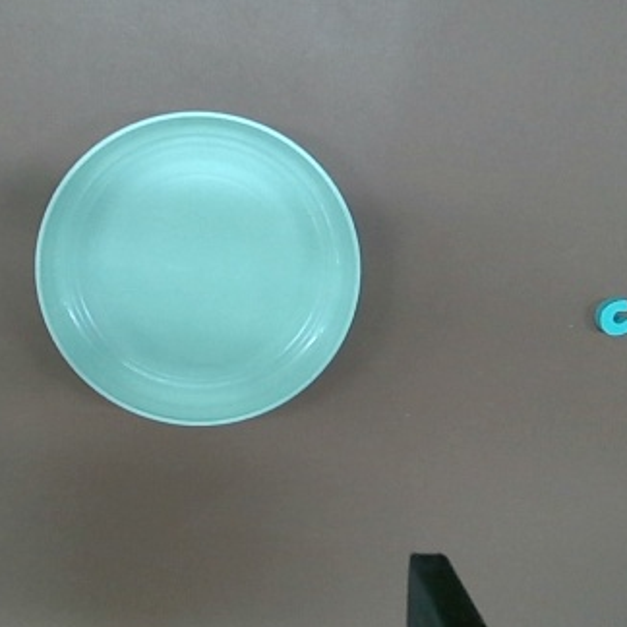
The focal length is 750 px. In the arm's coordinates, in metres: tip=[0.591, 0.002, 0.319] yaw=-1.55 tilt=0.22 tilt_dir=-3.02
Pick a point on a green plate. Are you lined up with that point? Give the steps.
Green plate: pixel (198, 269)
Where the gripper would land: (206, 234)
Offset right in the image ~ -0.006 m
Offset up in the image ~ -0.023 m
Image right, in the arm's axes = (cos(yaw), sin(yaw)) = (cos(-1.55), sin(-1.55)) = (0.021, -1.000)
Image up, in the arm's axes = (-sin(yaw), cos(yaw)) = (1.000, 0.021)
Move = offset right * image right + offset up * image up = -0.006 * (0.021, -1.000) + (-0.023) * (1.000, 0.021) = (-0.023, 0.006) m
Goal = tip + move = (0.591, 0.002) + (-0.023, 0.006) = (0.568, 0.008) m
Distance to move = sqrt((-0.023)**2 + 0.006**2) = 0.024 m
Lined up (within 0.02 m)? 0.024 >= 0.02, so no
